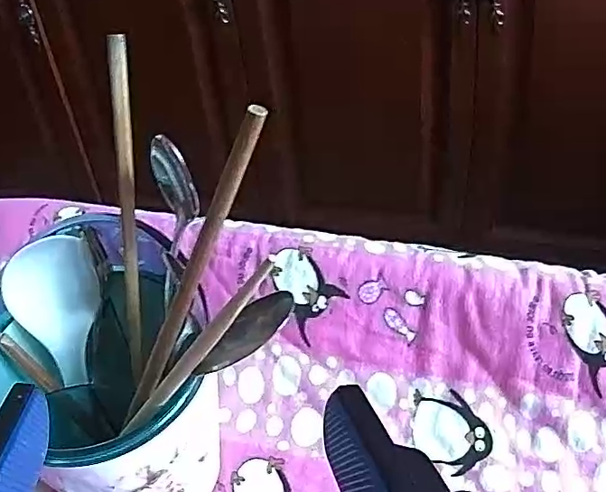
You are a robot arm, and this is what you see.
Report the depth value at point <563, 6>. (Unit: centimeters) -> about 74.6 cm
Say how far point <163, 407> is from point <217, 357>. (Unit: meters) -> about 0.047 m
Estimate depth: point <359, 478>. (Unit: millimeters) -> about 103 mm
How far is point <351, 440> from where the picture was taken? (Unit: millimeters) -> about 110 mm
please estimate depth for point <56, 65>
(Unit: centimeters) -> about 100.7 cm
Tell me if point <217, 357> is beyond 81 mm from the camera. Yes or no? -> yes
